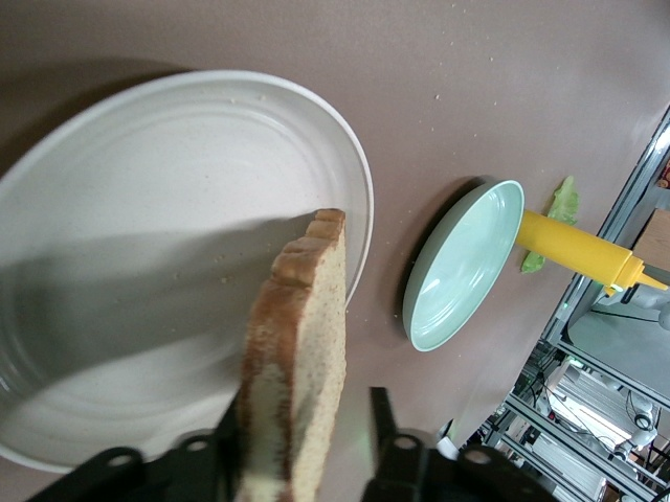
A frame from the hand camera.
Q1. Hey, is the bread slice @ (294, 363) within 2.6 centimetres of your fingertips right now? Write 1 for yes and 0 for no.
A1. 0

